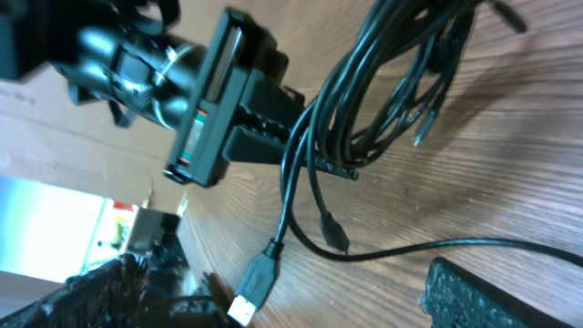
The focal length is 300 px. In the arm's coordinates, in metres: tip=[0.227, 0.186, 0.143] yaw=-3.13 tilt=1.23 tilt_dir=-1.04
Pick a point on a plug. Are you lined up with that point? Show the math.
Plug: pixel (261, 273)
Spot straight below the gripper: (504, 301)
Error right in the picture ~ -0.062 m
Error up in the picture ~ 0.011 m
Picture right, in the arm's axes = (cos(yaw), sin(yaw)) = (cos(-3.13), sin(-3.13)) = (-1.000, -0.012)
Picture up, in the arm's axes = (-sin(yaw), cos(yaw)) = (0.012, -1.000)
Move = error right * picture right + error up * picture up = -0.062 * (-1.000, -0.012) + 0.011 * (0.012, -1.000) = (0.062, -0.010) m
New position = tip + move = (0.227, 0.186) + (0.062, -0.010) = (0.289, 0.176) m
Length of the move = sqrt(0.062**2 + (-0.010)**2) = 0.063 m
Lined up (within 0.02 m)? 0.063 >= 0.02, so no
